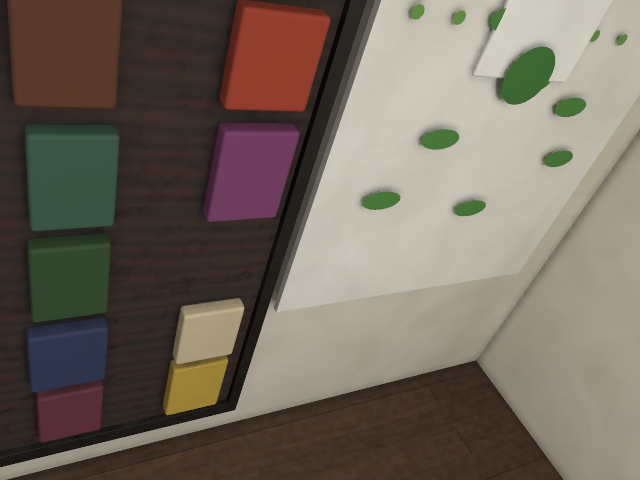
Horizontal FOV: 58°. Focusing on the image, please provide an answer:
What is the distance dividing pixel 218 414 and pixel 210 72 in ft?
5.28

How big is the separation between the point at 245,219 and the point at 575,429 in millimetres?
1997

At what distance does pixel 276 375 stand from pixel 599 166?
1.57 m

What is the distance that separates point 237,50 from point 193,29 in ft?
0.31

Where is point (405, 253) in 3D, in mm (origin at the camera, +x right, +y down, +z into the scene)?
(303, 48, 2042)

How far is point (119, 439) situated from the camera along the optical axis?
2.21 m

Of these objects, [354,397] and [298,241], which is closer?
[298,241]

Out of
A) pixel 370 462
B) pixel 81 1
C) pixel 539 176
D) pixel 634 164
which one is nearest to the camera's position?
pixel 81 1

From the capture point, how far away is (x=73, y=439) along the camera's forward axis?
6.223 feet

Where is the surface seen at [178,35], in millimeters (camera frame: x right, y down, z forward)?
(-281, -406, 1145)

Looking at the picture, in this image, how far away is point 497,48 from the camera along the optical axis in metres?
1.53

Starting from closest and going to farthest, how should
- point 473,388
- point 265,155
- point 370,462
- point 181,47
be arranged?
point 181,47 → point 265,155 → point 370,462 → point 473,388

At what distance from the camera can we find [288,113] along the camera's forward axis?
1389mm

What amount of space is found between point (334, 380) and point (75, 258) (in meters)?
1.56

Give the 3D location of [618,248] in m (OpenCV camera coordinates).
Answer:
(1.245, 0.035, 2.406)

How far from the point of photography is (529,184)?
207.9cm

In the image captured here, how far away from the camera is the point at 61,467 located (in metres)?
2.16

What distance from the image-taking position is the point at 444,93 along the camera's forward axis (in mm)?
1587

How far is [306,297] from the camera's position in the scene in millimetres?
1967

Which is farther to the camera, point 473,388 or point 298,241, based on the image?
point 473,388

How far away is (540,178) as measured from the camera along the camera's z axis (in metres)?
2.08

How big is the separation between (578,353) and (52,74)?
7.966ft

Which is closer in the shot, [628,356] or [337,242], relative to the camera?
[337,242]
